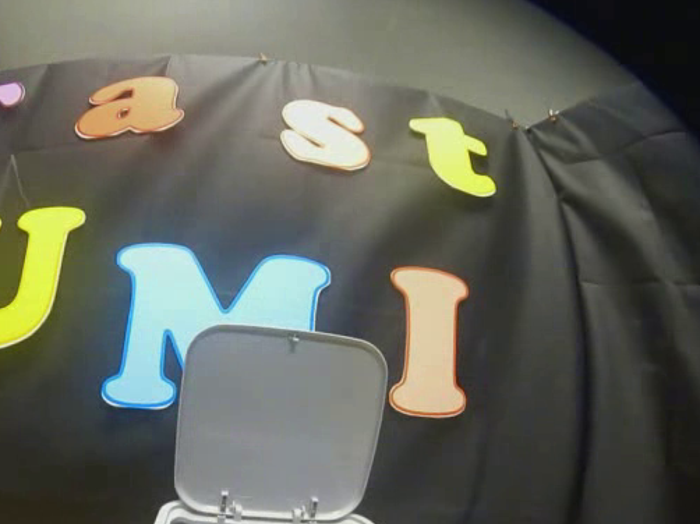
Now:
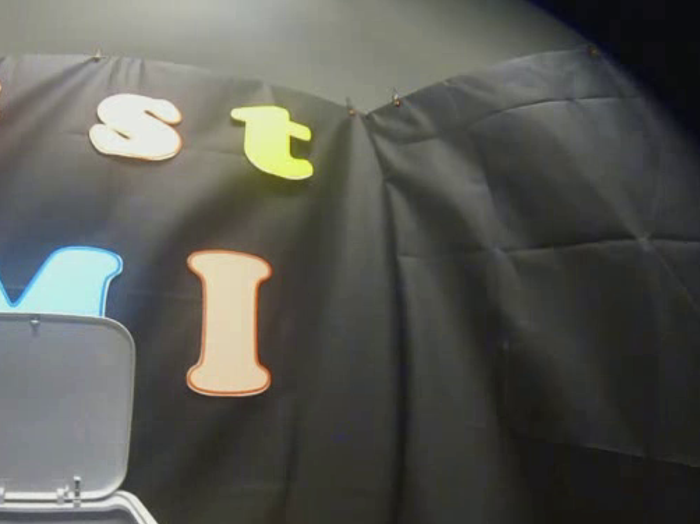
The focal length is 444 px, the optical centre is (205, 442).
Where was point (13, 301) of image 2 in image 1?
[225, 308]
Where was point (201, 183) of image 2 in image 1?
[394, 196]
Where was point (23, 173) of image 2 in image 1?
[218, 176]
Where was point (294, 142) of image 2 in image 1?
[473, 157]
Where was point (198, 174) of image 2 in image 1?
[391, 187]
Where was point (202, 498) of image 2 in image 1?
[395, 517]
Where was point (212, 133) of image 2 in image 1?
[395, 144]
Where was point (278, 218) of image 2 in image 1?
[469, 236]
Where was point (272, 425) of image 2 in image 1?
[462, 449]
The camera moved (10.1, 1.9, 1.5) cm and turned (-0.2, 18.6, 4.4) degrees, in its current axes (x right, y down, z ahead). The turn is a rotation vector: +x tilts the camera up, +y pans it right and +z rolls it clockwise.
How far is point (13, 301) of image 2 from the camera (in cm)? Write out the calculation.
In image 1: (225, 308)
Lens distortion: too large to triangulate
Depth: about 62.5 cm
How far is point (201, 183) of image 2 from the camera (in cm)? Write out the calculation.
In image 1: (394, 196)
Lens distortion: too large to triangulate
Depth: about 71.6 cm
